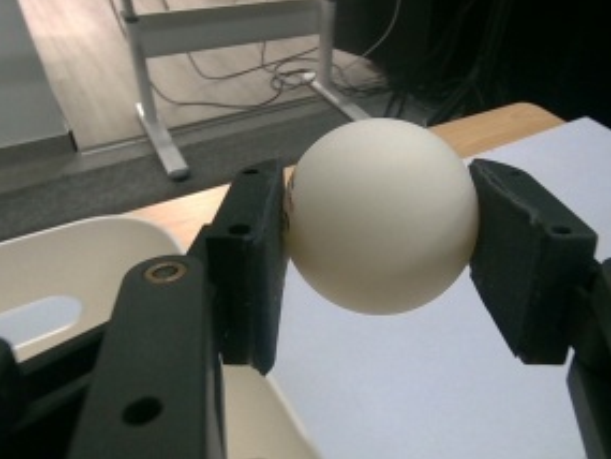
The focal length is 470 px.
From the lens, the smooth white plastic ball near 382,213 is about 3.9 inches away.
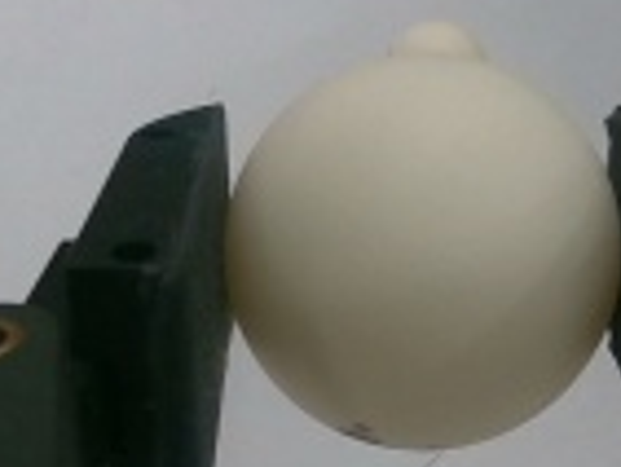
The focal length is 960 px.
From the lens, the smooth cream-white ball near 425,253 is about 3.7 inches away.
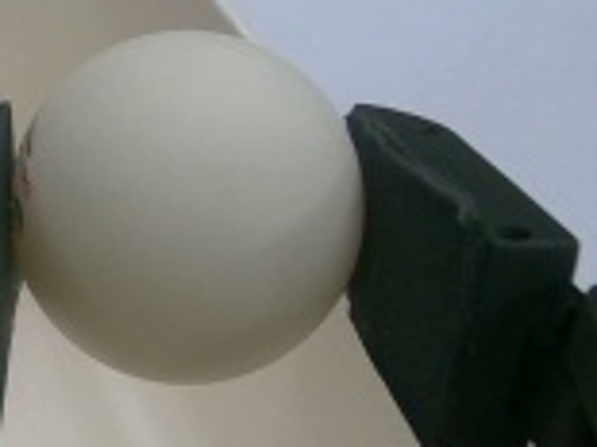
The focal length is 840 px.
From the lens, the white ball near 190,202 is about 3.9 inches away.
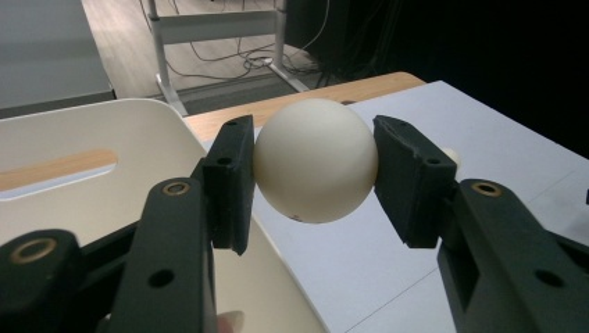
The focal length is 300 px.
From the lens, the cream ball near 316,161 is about 3.8 inches away.
